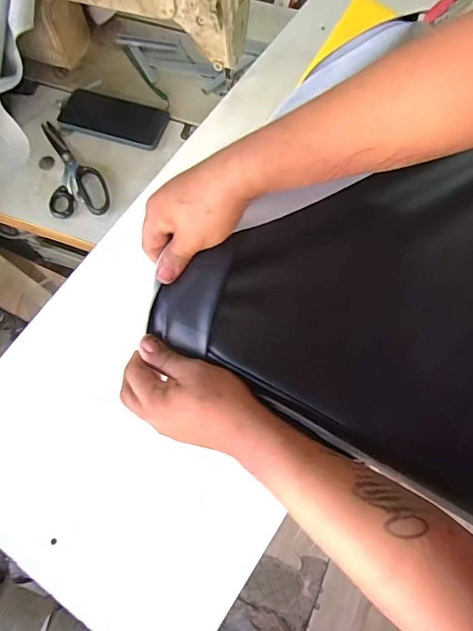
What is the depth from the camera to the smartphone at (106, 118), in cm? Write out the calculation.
Opposite edges: (61, 105), (163, 132)
True size across the view ≈ 16.3 cm
Apparent size = √((163 − 61)² + (132 − 105)²) = 106 px
Focal length ≈ 440 px
Depth = focal length × true size / apparent size = 440 × 16.3 / 106 = 67.7 cm
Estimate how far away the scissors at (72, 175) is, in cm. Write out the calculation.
Opposite edges: (49, 122), (58, 218)
True size across the view ≈ 14.4 cm
Apparent size = √((58 − 49)² + (218 − 122)²) = 96 px
Depth = focal length × true size / apparent size = 440 × 14.4 / 96 = 66.0 cm
